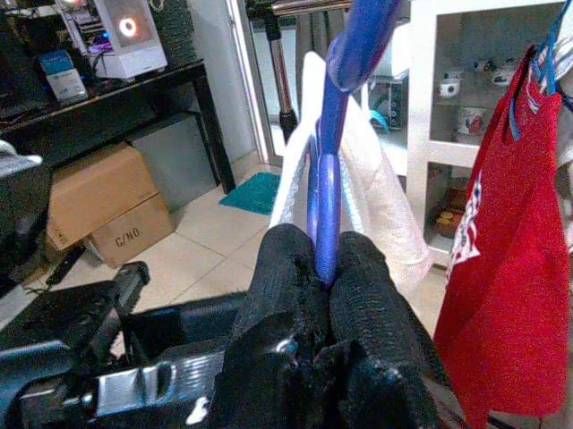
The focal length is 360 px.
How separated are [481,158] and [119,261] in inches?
58.78

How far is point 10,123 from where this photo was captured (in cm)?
113.7

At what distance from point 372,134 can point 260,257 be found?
10.7cm

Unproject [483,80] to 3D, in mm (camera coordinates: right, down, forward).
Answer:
(498, -328, 898)

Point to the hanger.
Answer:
(327, 206)

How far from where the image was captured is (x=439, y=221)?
1.169m

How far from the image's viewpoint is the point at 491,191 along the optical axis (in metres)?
0.436

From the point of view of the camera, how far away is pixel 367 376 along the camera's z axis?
57 mm

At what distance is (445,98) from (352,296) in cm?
102.3

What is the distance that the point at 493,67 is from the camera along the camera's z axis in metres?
0.890

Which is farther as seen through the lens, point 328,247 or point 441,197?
point 441,197

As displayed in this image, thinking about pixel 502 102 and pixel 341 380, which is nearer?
pixel 341 380

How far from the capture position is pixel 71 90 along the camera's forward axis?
4.329ft

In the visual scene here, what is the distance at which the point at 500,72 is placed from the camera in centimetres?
87.9

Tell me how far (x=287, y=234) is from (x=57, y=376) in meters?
0.083

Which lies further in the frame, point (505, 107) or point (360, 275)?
point (505, 107)

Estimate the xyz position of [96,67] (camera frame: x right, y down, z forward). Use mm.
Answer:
(-781, -592, 1471)

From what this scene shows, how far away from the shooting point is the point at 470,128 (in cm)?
95.2
